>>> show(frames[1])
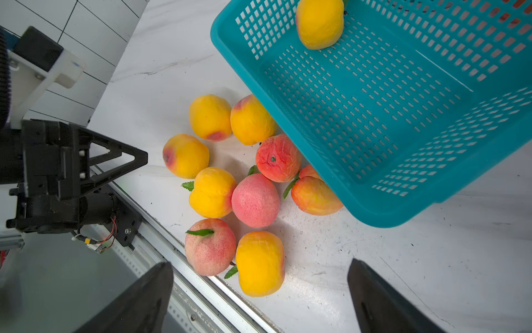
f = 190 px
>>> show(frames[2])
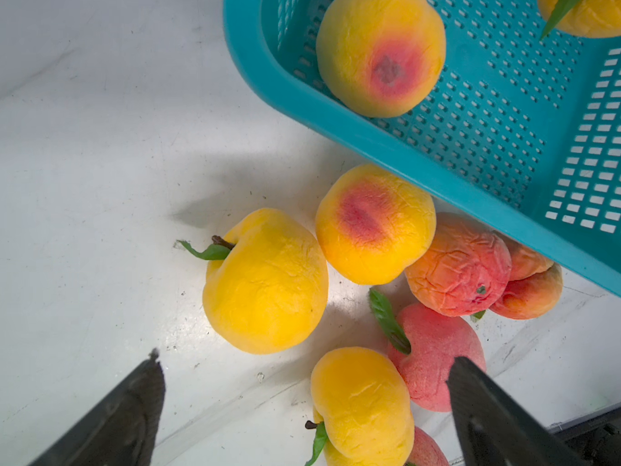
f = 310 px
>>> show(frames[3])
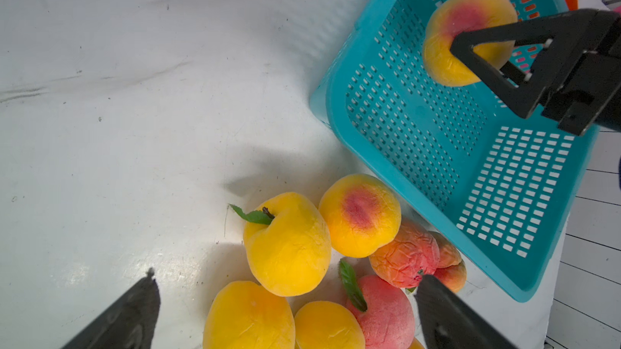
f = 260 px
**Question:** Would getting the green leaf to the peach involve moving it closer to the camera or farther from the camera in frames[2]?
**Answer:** closer

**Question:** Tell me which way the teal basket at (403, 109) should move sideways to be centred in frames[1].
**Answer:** left

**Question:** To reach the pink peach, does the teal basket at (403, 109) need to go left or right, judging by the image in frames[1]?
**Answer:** left

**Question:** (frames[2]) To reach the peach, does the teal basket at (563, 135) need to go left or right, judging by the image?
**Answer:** left

